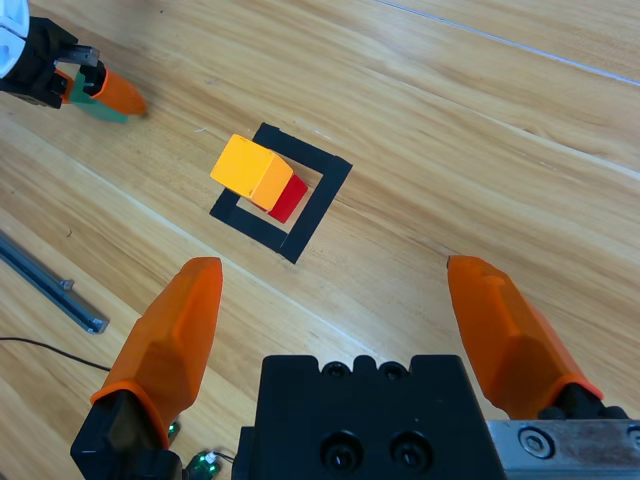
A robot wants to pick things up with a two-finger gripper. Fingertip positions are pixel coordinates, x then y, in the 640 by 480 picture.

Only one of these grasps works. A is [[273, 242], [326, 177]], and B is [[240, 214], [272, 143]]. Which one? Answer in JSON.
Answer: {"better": "B", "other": "misses"}

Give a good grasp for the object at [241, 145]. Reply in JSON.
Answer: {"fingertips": [[236, 213], [283, 148]]}

